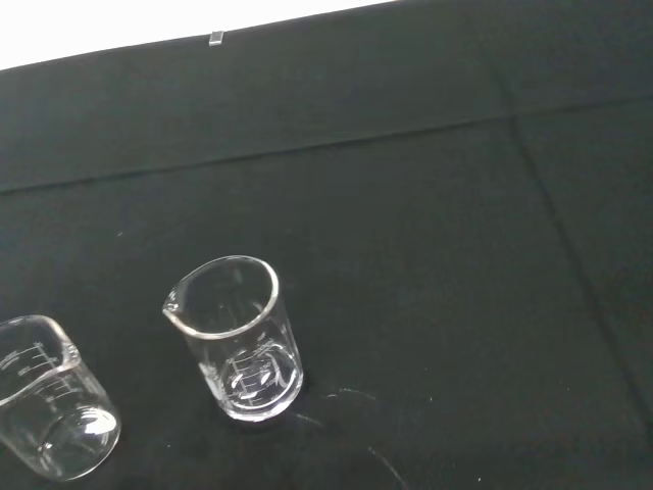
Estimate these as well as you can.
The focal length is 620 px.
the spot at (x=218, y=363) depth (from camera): 38.1 cm
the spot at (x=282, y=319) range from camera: 39.3 cm
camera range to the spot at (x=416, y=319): 46.7 cm
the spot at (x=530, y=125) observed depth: 62.2 cm
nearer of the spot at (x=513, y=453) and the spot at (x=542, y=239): the spot at (x=513, y=453)
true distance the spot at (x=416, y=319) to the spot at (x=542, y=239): 12.8 cm
